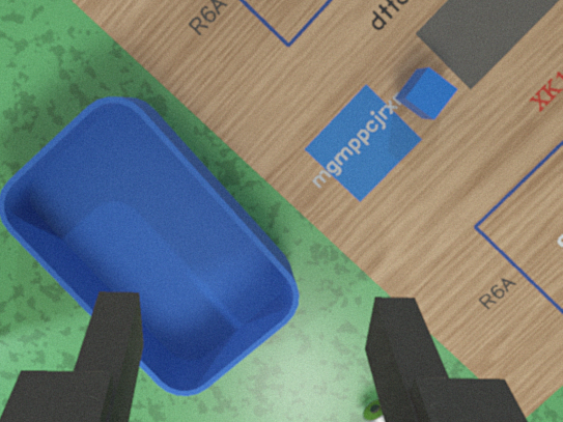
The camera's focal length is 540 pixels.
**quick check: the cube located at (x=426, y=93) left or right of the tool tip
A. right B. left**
A

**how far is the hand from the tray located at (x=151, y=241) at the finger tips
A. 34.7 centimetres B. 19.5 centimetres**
B

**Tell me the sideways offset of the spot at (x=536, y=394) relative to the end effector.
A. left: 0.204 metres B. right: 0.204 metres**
B

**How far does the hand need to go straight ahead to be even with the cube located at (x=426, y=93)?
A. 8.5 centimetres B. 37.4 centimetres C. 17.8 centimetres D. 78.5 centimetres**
C

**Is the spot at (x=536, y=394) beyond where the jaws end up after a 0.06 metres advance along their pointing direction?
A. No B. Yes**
B

